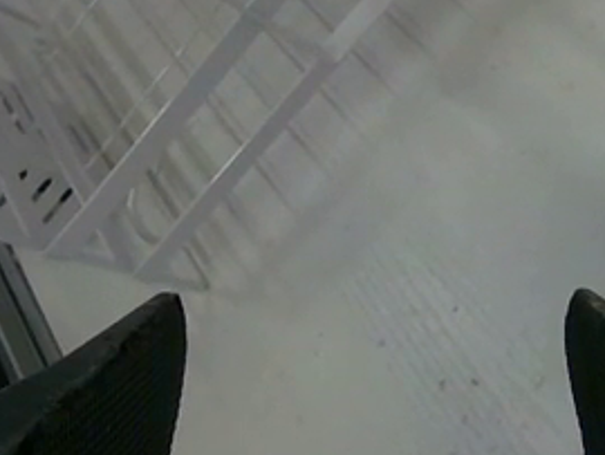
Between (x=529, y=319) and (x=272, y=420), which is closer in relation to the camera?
(x=529, y=319)

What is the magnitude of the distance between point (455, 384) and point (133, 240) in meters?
0.209

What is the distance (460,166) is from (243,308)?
0.136 metres

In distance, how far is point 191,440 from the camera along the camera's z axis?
461mm

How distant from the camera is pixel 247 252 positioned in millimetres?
465

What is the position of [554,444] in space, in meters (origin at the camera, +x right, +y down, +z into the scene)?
(0.102, 0.087, 0.351)

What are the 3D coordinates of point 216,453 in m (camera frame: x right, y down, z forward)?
(-0.042, 0.112, 0.449)

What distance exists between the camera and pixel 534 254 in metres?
0.372

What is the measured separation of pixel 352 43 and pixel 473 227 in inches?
4.69

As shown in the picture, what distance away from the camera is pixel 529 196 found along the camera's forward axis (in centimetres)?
37.9

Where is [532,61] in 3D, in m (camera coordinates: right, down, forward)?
(0.105, -0.076, 0.392)

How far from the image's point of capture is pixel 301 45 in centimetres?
47.1

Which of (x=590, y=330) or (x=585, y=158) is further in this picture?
(x=585, y=158)

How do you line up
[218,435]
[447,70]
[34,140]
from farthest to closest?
[34,140], [218,435], [447,70]

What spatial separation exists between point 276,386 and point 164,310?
30.8 cm

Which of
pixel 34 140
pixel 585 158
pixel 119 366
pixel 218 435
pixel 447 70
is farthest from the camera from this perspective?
pixel 34 140

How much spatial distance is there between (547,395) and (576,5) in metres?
0.173

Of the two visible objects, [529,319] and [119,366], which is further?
[529,319]

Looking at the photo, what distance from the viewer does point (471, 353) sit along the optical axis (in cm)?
38.0

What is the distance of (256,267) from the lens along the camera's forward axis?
0.460 metres

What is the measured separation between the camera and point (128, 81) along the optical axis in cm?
54.8

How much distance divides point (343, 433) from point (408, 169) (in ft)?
0.415

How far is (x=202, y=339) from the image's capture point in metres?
0.470
